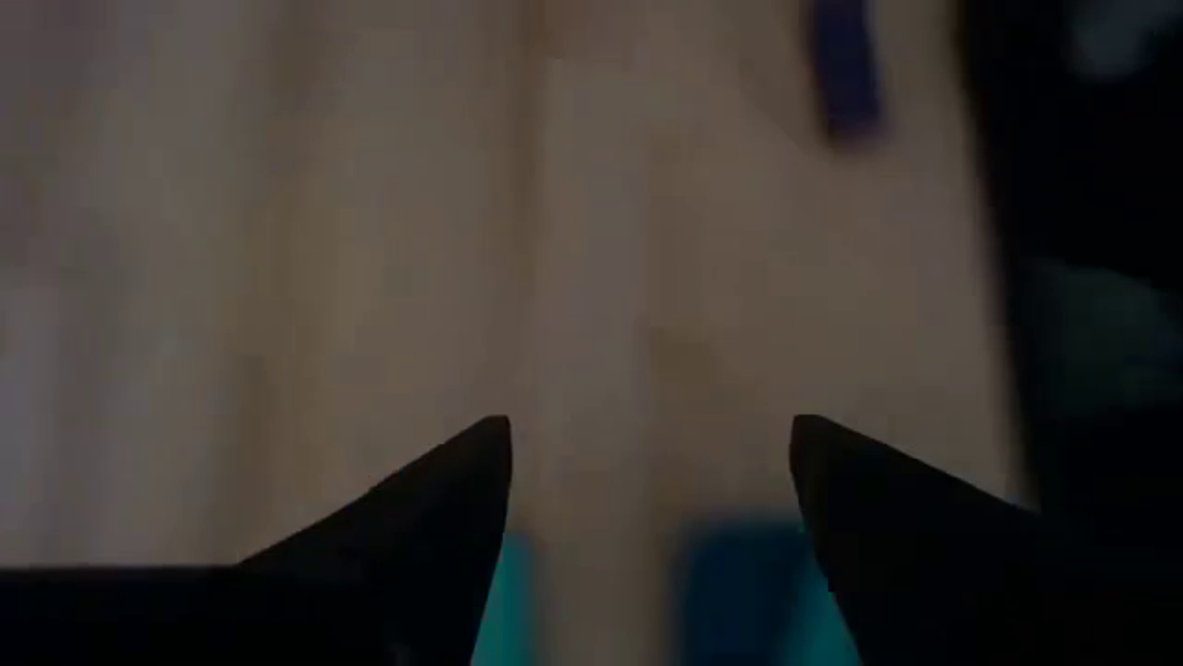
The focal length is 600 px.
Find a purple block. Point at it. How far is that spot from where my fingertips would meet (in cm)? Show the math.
Where the fingertips would meet: pixel (650, 442), depth ≈ 11.0 cm
Purple block: pixel (845, 67), depth ≈ 26.4 cm
Forward = object depth - fingertip depth = 26.4 - 11.0 = 15.4 cm
Right of the fingertips ≈ 10.1 cm
Down from the fingertips ≈ -14.0 cm
Total distance = sqrt(forward^2 + right^2 + down^2) = sqrt(15.4^2 + 10.1^2 + (-14.0)^2) = 23.1 cm
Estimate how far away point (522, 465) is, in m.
0.253
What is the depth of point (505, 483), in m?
0.105
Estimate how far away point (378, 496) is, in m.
0.073
